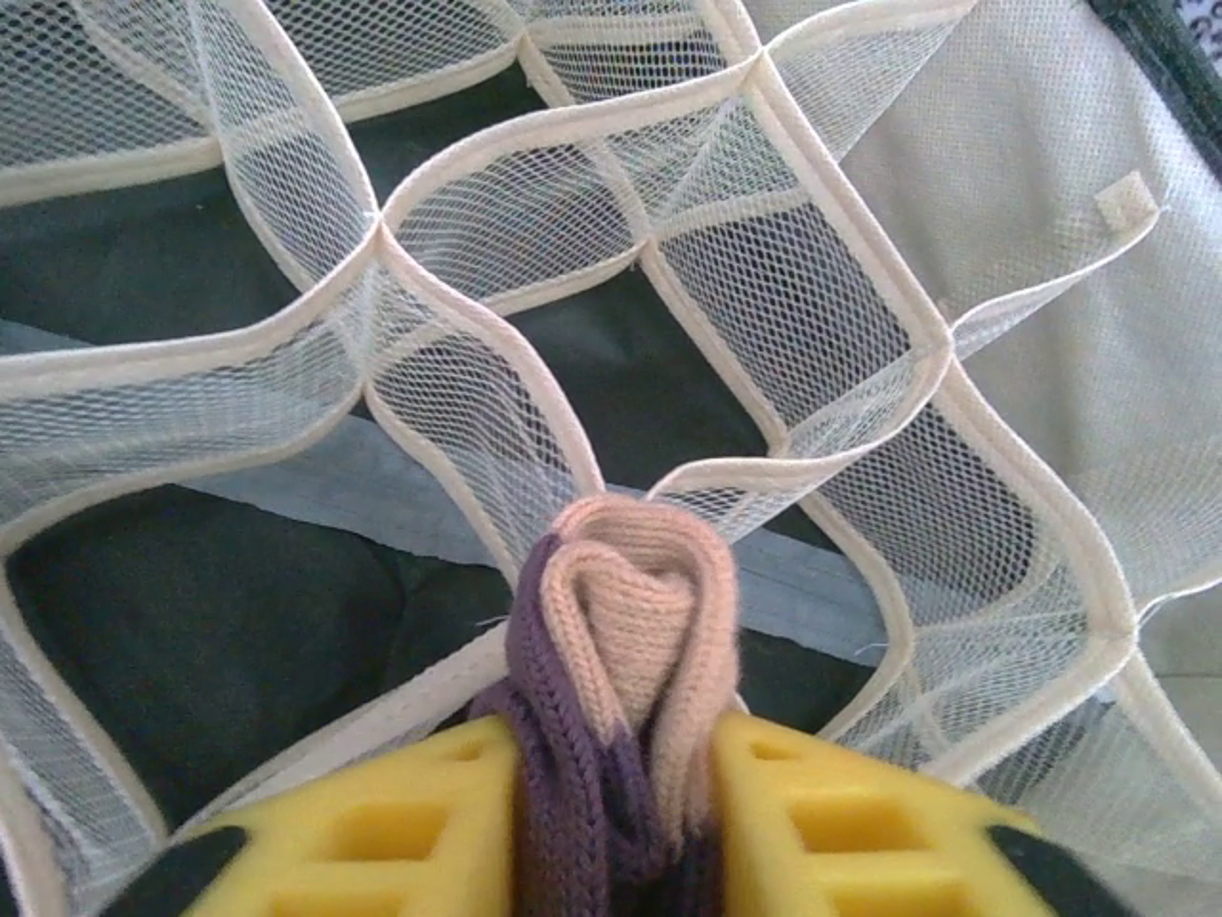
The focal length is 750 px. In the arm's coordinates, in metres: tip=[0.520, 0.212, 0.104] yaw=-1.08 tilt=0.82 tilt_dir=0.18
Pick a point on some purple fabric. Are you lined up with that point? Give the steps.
Purple fabric: pixel (596, 858)
Going straight down, the gripper lands at: (616, 750)
Offset right in the image: about -0.008 m
Offset up in the image: about -0.009 m
Image right, in the arm's axes = (cos(yaw), sin(yaw)) = (cos(-1.08), sin(-1.08)) = (0.471, -0.882)
Image up, in the arm's axes = (-sin(yaw), cos(yaw)) = (0.882, 0.471)
Move = offset right * image right + offset up * image up = -0.008 * (0.471, -0.882) + (-0.009) * (0.882, 0.471) = (-0.012, 0.003) m
Goal = tip + move = (0.520, 0.212) + (-0.012, 0.003) = (0.508, 0.215) m
Length of the move = sqrt((-0.012)^2 + 0.003^2) = 0.012 m
Lined up (within 0.02 m)? 0.012 < 0.02, so yes
